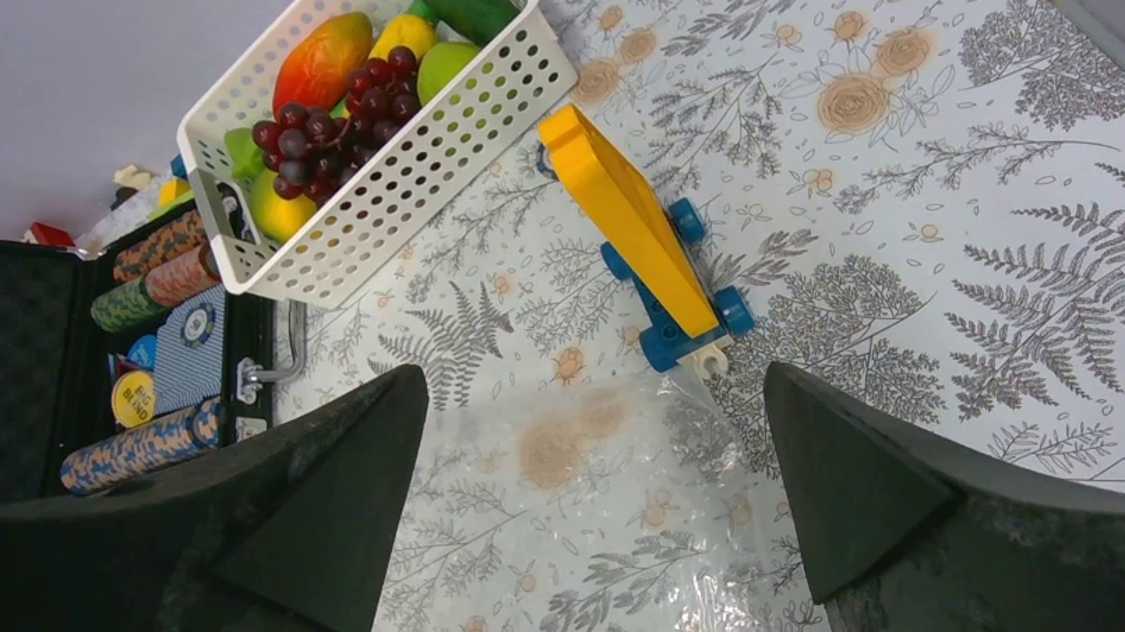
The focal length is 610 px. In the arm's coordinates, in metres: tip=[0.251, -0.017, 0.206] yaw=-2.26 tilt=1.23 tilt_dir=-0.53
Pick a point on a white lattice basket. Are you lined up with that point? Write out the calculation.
White lattice basket: at (511, 84)
Going straight down, the gripper lands at: (752, 444)
Offset right in the picture ≈ -0.132 m
Offset up in the picture ≈ 0.242 m
Picture right, in the arm's axes = (cos(yaw), sin(yaw)) = (cos(-2.26), sin(-2.26)) = (-0.636, -0.772)
Picture up, in the arm's axes = (-sin(yaw), cos(yaw)) = (0.772, -0.636)
Move = offset right × picture right + offset up × picture up = -0.132 × (-0.636, -0.772) + 0.242 × (0.772, -0.636) = (0.271, -0.052) m
Target = tip + move = (0.251, -0.017) + (0.271, -0.052) = (0.522, -0.069) m
Distance to move = √(0.271² + (-0.052)²) = 0.276 m
Lined up (within 0.02 m)? 0.276 ≥ 0.02, so no
